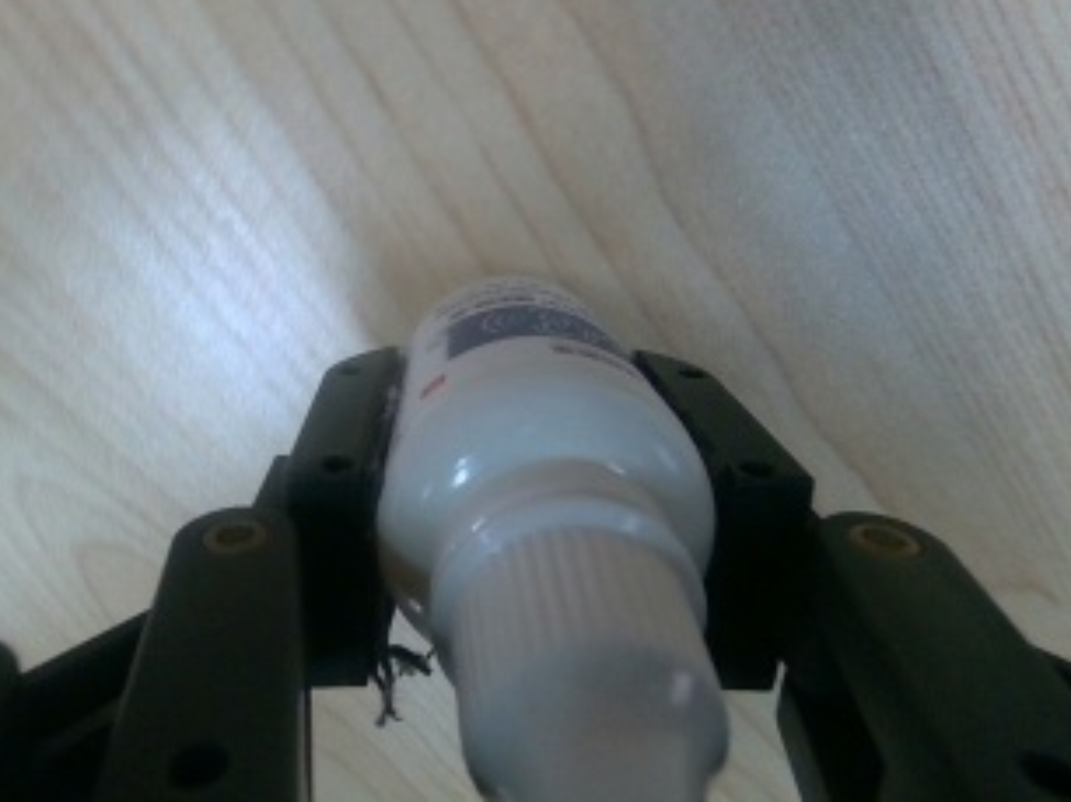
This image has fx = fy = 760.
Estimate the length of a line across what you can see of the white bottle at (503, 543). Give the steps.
Actual size ≈ 3.2 cm
Opposite edges: (384, 551), (712, 531)
Size in the image = √((712 - 384)² + (551 - 531)²) = 329 px
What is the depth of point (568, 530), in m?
0.062
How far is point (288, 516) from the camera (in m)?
0.077
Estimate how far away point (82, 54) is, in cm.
10.6
